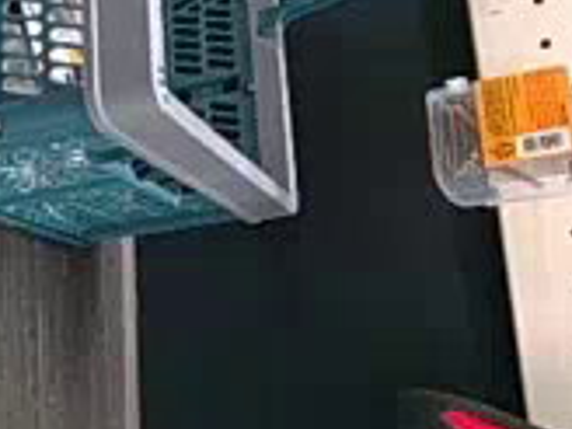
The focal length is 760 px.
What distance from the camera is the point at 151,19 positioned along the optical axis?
11.11 inches

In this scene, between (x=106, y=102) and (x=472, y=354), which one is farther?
(x=472, y=354)

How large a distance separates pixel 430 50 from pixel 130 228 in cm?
26.2

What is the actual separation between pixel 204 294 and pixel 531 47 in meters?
0.302

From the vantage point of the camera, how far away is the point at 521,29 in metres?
0.575

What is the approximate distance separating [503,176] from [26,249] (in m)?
0.293

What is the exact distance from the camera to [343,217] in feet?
1.828

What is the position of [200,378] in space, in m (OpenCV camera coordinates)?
(-0.065, 0.122, 0.556)

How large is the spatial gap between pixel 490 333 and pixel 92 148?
307mm

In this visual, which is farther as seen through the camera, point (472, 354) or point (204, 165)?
point (472, 354)

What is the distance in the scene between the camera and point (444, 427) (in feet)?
1.154

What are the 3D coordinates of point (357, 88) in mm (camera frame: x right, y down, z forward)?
(52, -94, 578)

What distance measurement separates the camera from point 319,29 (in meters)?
0.593

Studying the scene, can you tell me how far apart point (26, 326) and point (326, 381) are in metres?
0.212

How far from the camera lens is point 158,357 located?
0.567 m

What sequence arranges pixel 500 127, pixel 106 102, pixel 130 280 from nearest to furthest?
pixel 106 102, pixel 500 127, pixel 130 280

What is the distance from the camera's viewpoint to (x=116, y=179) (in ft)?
1.243

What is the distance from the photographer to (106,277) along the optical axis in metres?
0.533

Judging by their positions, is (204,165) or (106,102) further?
(204,165)

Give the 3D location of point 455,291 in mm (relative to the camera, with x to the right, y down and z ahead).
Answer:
(114, 53, 528)

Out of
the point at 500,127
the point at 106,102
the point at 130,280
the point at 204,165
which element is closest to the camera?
the point at 106,102

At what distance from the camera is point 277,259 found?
1.847 ft

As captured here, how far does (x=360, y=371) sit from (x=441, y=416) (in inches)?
6.98
